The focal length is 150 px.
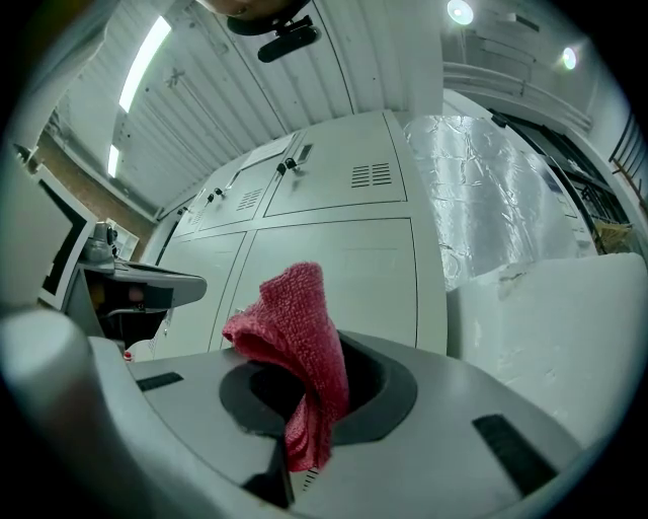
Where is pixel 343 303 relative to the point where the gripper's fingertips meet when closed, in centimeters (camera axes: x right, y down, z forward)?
(2.9, -0.1, 5.8)

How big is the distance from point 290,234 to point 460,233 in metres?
0.291

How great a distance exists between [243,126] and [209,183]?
1.278m

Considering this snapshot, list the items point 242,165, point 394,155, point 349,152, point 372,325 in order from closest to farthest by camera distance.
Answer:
1. point 372,325
2. point 394,155
3. point 349,152
4. point 242,165

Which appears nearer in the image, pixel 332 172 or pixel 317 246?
pixel 317 246

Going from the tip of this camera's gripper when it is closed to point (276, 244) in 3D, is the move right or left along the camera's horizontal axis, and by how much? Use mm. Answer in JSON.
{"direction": "left", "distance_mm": 69}

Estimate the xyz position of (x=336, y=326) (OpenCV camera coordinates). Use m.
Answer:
(0.014, 0.076, 0.156)

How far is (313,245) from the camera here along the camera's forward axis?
21.4 cm

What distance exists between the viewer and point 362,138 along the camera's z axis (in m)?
0.307

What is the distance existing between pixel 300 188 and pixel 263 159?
0.931 feet

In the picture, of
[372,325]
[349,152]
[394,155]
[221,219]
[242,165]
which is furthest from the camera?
[242,165]

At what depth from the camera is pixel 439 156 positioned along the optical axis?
297 millimetres

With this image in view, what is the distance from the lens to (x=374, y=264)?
172mm

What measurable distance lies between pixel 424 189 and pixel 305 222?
191 millimetres

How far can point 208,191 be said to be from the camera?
0.549m

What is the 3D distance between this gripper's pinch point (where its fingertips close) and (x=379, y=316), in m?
0.076

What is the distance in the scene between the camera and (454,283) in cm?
18.6

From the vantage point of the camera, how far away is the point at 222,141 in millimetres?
1402

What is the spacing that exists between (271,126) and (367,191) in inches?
68.39

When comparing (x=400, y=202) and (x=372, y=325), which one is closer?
(x=372, y=325)

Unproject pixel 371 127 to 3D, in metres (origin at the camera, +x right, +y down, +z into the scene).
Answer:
(0.125, -0.342, 0.325)

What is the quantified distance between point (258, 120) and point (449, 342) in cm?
201.5

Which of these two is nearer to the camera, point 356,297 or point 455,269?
point 356,297

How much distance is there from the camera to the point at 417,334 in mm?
125

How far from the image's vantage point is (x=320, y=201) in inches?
9.87

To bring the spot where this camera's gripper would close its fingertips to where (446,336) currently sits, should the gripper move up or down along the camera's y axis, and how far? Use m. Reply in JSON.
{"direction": "down", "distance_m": 0.024}

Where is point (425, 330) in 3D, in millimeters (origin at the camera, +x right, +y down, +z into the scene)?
(99, 73, 124)
